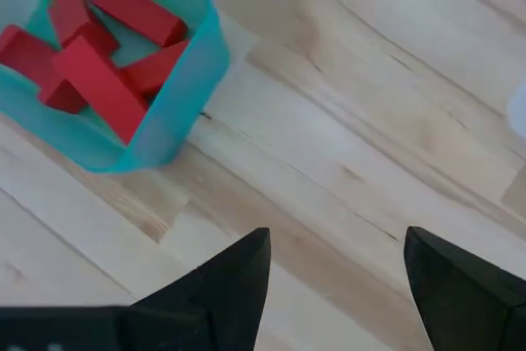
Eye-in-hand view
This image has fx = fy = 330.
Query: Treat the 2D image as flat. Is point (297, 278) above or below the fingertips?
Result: Point (297, 278) appears below the fingertips in the 2D image.
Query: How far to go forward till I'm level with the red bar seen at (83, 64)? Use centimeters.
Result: It's 14.4 cm.
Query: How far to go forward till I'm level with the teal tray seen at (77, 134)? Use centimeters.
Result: It's 14.6 cm.
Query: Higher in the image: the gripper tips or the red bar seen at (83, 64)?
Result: In the image, the red bar seen at (83, 64) appears higher than the gripper tips.
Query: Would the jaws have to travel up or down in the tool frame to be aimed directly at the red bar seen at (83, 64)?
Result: Move up.
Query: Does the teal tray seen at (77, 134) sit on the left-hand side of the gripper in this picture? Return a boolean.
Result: True
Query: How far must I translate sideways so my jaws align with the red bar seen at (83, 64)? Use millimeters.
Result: About 168 mm left, I think.
